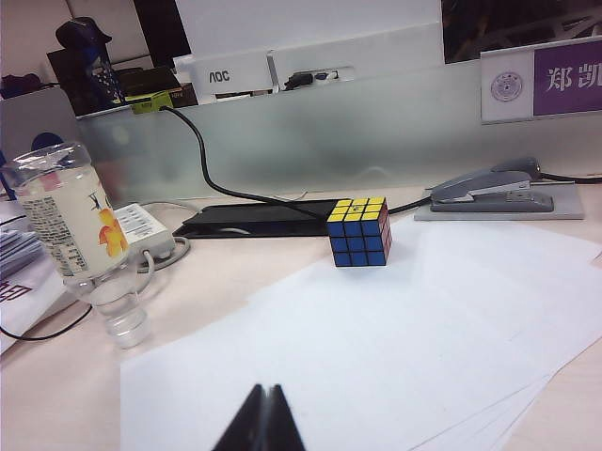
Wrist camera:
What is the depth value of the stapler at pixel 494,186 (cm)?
50.4
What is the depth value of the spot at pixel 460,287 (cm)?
40.5
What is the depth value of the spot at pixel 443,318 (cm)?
37.1
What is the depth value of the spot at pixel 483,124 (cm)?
56.0
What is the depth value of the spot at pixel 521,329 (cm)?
34.2
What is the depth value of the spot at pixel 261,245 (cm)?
56.9
